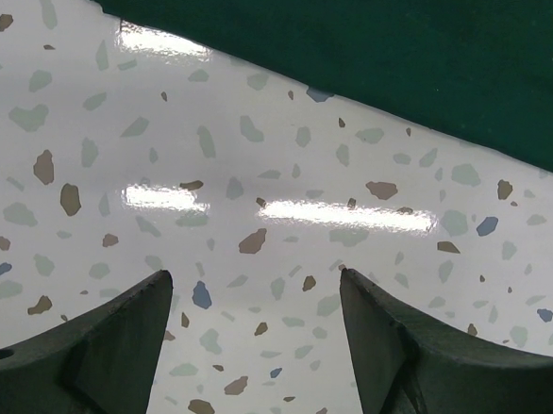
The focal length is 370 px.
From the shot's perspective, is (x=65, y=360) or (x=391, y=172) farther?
(x=391, y=172)

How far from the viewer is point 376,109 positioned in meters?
0.218

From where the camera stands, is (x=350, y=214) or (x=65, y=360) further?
(x=350, y=214)

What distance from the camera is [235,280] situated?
0.809 feet

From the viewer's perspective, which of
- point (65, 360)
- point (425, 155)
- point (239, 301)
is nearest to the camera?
point (65, 360)

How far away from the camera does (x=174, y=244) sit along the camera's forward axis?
23.6cm

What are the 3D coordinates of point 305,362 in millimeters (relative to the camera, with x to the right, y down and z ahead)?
(21, 116, 270)

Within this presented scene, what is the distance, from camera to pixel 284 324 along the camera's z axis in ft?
0.851

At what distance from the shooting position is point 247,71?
8.18 inches

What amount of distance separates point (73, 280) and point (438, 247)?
0.803 feet

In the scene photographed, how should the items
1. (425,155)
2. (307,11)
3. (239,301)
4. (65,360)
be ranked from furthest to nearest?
(239,301), (425,155), (307,11), (65,360)

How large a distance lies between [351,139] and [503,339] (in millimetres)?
198

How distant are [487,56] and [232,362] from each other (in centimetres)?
25.7

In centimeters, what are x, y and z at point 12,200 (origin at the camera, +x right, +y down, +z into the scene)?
(-16.1, -0.4, 22.2)

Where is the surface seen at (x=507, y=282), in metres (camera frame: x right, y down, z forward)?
(0.165, 0.054, 0.260)

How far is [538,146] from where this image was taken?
0.225 meters

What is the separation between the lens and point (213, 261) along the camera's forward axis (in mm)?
242

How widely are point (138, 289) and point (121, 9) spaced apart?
15.6 cm

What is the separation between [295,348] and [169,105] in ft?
0.612

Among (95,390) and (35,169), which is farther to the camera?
(35,169)

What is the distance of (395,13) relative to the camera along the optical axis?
0.199 meters

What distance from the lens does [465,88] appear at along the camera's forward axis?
0.211 m

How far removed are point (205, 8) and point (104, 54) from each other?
61 millimetres
